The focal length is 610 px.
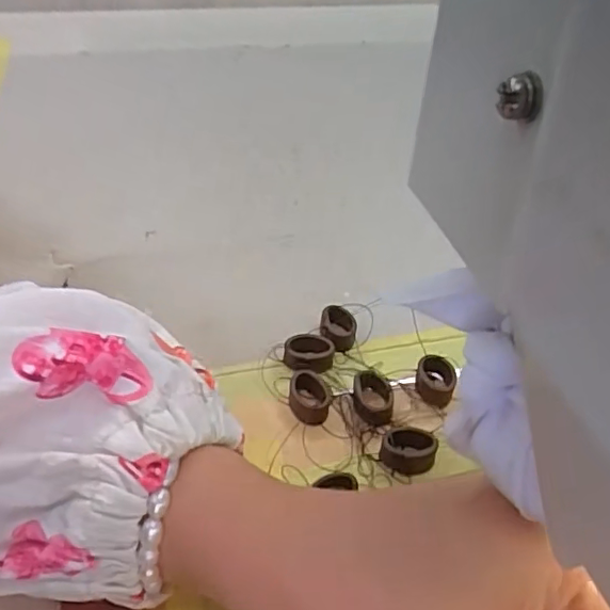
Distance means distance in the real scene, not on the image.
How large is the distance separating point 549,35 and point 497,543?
15.4 centimetres

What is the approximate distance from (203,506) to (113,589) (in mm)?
36

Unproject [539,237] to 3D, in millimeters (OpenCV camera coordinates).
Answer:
(117, -34, 308)

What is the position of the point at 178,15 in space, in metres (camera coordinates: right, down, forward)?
(-0.121, -0.277, 0.588)

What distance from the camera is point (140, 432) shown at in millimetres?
155

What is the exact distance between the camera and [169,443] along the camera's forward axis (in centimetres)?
15.4

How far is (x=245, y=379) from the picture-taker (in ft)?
0.833

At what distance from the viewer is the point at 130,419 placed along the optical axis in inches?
6.17

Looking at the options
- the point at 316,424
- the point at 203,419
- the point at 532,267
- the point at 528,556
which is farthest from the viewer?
the point at 532,267

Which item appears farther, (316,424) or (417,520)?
(316,424)

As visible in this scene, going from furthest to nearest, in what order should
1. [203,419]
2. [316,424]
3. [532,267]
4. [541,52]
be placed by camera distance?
[532,267], [316,424], [541,52], [203,419]

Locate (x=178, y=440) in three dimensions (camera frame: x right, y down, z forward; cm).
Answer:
(-3.2, 3.4, 15.5)

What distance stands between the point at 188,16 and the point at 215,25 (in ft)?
0.091

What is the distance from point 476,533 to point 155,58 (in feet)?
1.600

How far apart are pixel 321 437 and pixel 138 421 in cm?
9.5

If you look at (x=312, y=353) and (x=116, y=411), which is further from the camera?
(x=312, y=353)

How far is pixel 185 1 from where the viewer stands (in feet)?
2.025

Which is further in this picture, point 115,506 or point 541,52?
point 541,52

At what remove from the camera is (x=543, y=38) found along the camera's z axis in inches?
7.65

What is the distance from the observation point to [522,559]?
0.474ft

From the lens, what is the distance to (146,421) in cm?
15.7

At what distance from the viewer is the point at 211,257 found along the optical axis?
0.332 meters

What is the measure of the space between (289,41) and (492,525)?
0.493 m
